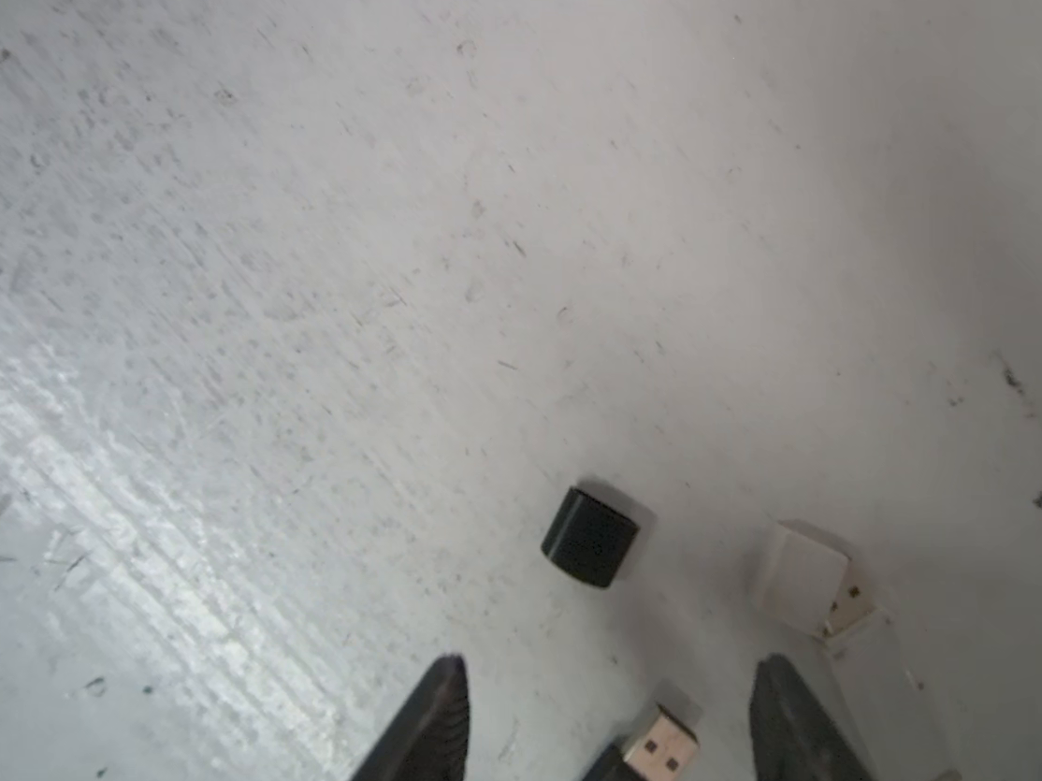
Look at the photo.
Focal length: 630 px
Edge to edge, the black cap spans 1.6 centimetres.
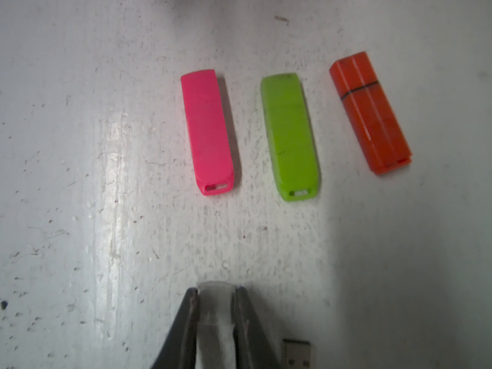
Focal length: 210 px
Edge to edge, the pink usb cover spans 1.7 centimetres.
